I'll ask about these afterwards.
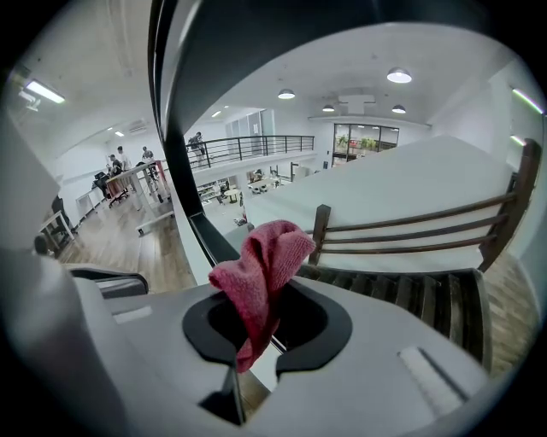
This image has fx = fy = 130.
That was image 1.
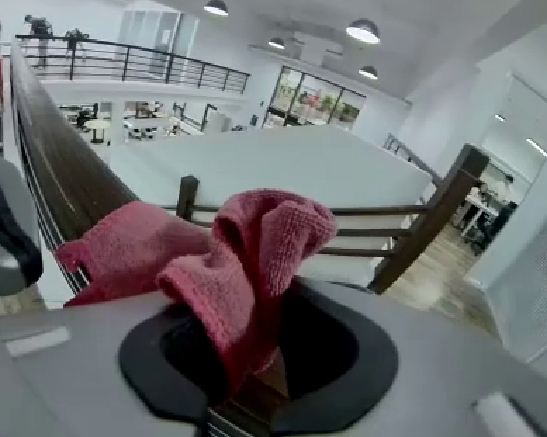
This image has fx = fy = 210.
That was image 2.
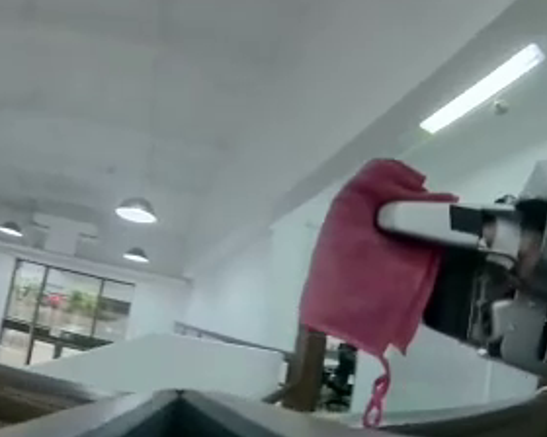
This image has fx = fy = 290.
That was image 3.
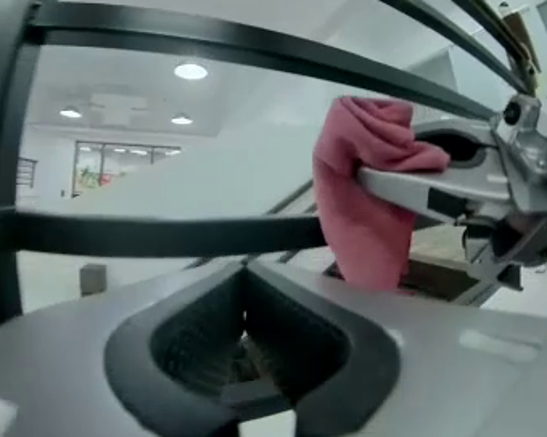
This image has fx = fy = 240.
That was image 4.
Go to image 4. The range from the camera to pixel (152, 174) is 4.5 ft.
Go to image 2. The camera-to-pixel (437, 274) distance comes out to 6.8 ft.
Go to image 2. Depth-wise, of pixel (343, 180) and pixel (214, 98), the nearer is pixel (343, 180).
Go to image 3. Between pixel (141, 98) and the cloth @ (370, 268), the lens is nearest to the cloth @ (370, 268).
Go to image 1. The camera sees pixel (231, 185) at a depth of 27.3 ft.
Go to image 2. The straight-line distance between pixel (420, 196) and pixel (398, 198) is 0.5 ft.
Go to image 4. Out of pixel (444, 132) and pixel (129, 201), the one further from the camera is pixel (129, 201).
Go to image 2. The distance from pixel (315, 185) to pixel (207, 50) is 19.0 ft.
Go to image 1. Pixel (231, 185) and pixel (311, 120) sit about 20.3 ft from each other.
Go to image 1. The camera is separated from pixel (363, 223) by 4.0 ft.
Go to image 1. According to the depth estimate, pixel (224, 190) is 25.9 ft from the camera.
